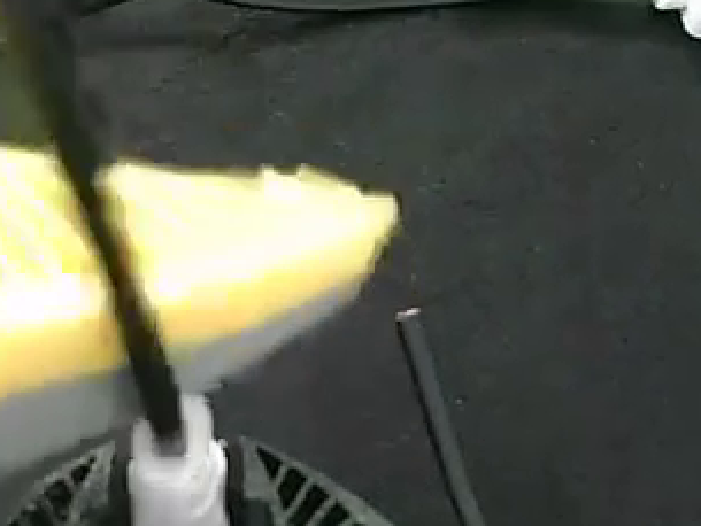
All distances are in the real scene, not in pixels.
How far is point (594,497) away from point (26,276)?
19.5 centimetres.

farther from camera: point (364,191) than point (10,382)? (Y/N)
Y.

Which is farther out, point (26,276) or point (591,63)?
Point (591,63).

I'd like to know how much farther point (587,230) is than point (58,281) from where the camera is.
20.3 centimetres.

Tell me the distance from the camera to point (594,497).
24.6 centimetres.

